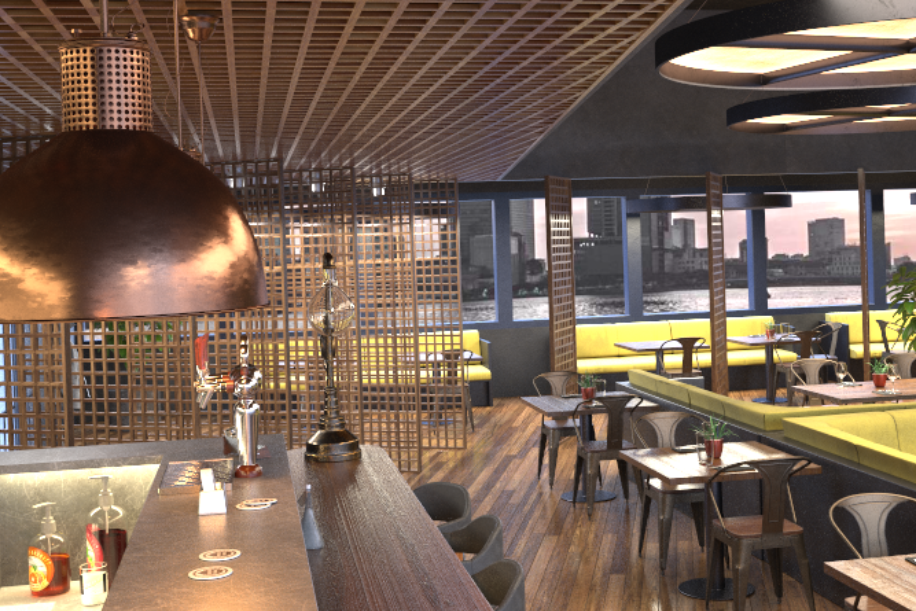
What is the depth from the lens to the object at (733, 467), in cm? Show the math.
Opposite edges: (714, 468), (756, 468)
True size parallel to the image plane ≈ 22.9 cm
Size in the image = 756 − 714 = 42 px
Focal length ≈ 1220 px
Depth = focal length × true size ÷ size in the image = 1220 × 22.9 ÷ 42 = 665.2 cm
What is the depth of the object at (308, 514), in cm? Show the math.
Opposite edges: (306, 484), (320, 549)
True size parallel to the image plane ≈ 21.7 cm
Size in the image = √((320 − 306)² + (549 − 484)²) = 66 px
Depth = focal length × true size ÷ size in the image = 1220 × 21.7 ÷ 66 = 401.1 cm
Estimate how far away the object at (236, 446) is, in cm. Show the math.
Opposite edges: (223, 431), (269, 456)
True size parallel to the image plane ≈ 17.1 cm
Size in the image = √((269 − 223)² + (456 − 431)²) = 52 px
Depth = focal length × true size ÷ size in the image = 1220 × 17.1 ÷ 52 = 401.2 cm
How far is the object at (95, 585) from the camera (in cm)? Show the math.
Opposite edges: (87, 565), (87, 606)
True size parallel to the image plane ≈ 13.5 cm
Size in the image = 606 − 565 = 41 px
Depth = focal length × true size ÷ size in the image = 1220 × 13.5 ÷ 41 = 401.7 cm
